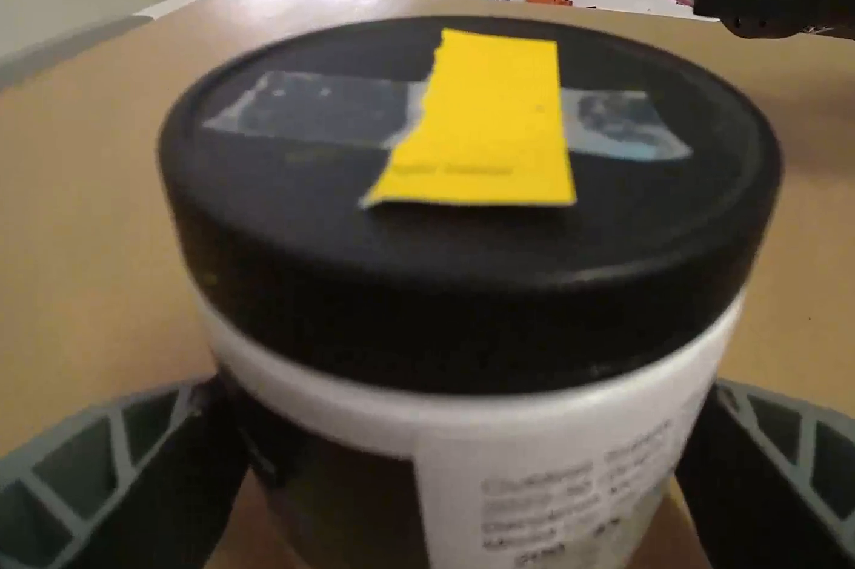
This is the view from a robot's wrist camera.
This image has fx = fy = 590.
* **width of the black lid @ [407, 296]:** 6.2 centimeters
